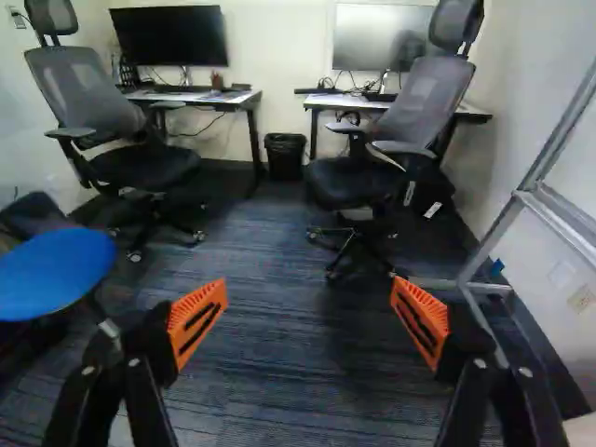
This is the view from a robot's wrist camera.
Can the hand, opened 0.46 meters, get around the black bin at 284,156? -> Yes.
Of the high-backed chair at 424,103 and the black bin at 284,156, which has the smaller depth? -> The high-backed chair.
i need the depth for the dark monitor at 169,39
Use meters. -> 1.598 meters.
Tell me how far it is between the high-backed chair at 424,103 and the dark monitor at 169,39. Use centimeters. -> 187.0 centimeters.
